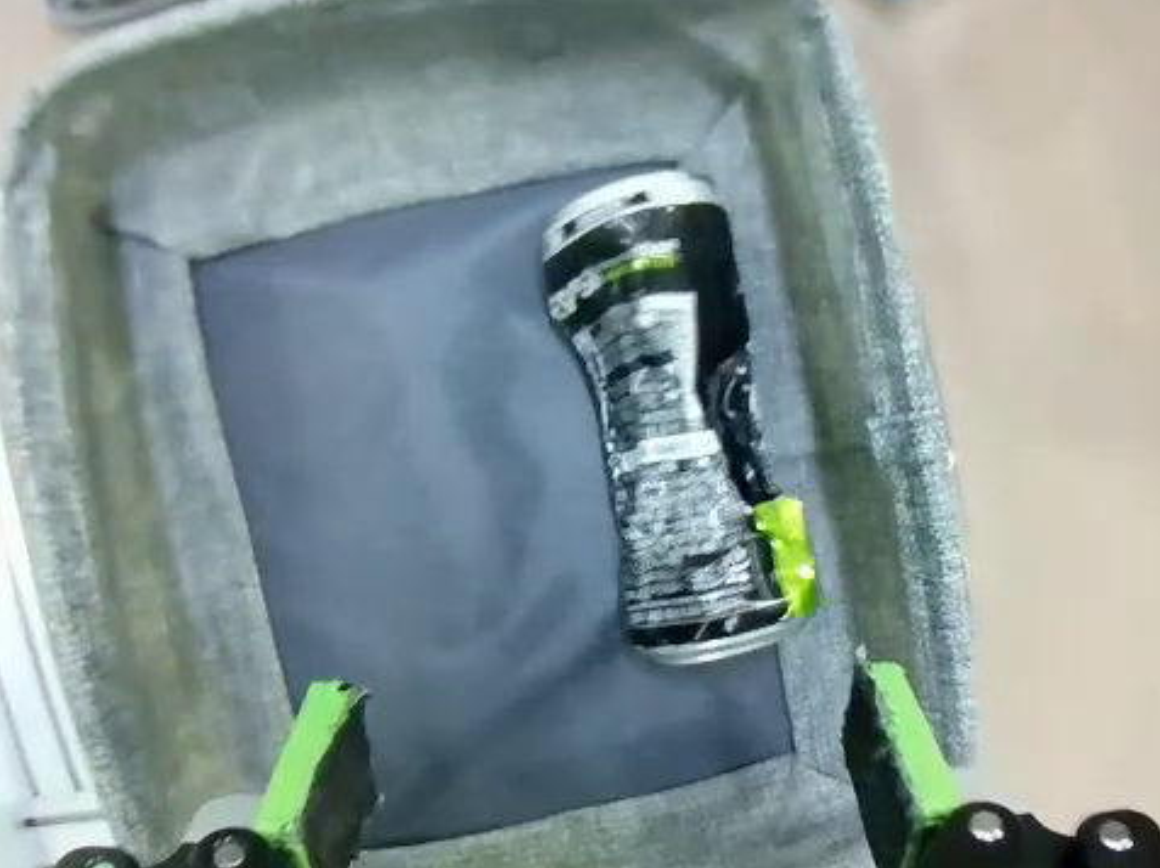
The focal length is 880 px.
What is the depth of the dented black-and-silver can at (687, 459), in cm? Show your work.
Physical span ≈ 12.9 cm
Endpoints: (622, 182), (733, 655)
Span in pixels = √((733 - 622)² + (655 - 182)²) = 486 px
Distance from the camera = focal length · physical span / span in pixels = 880 · 12.9 / 486 = 23.4 cm
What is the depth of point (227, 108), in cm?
24.2
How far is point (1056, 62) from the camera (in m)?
0.298
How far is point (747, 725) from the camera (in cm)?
27.9
